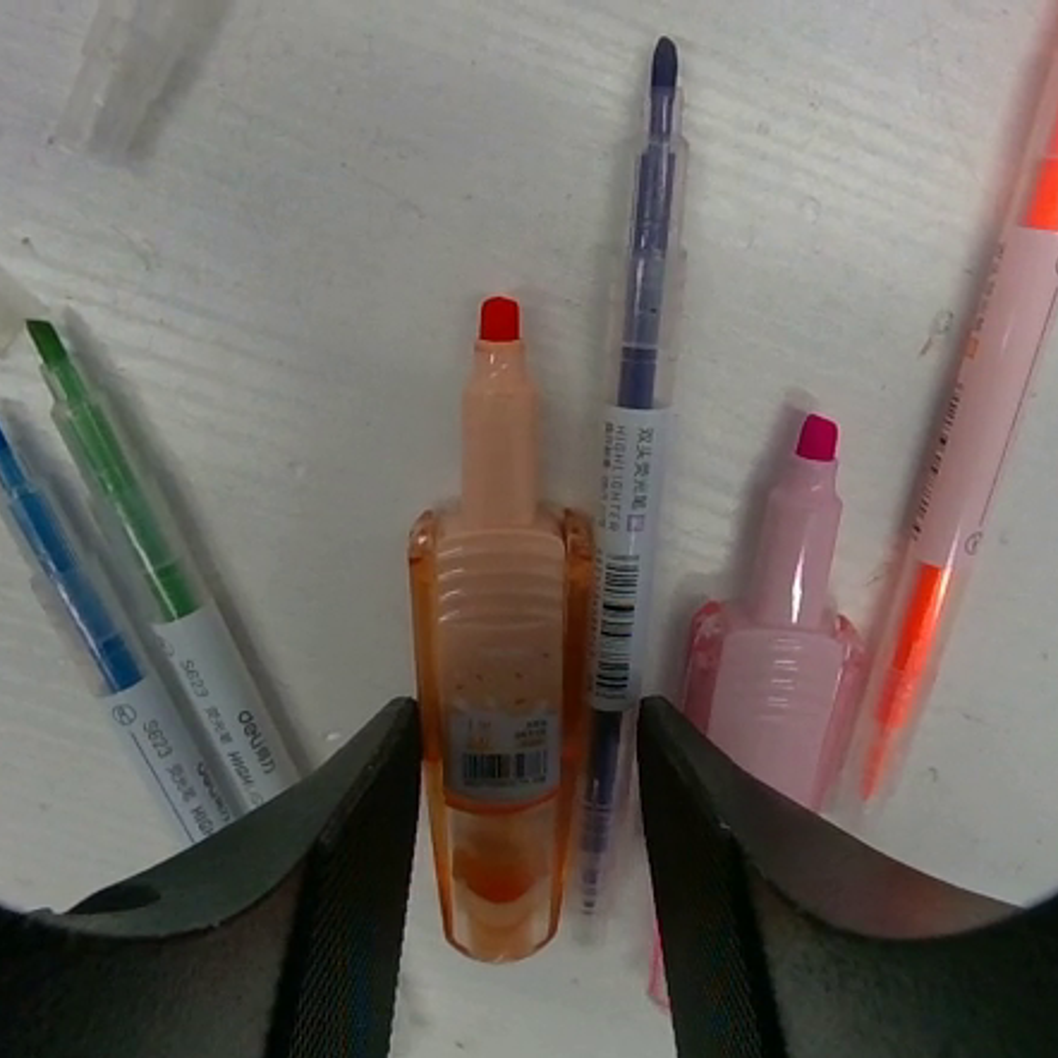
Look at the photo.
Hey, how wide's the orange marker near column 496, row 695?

27 mm, roughly.

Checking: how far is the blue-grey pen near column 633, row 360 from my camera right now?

About 132 mm from the camera.

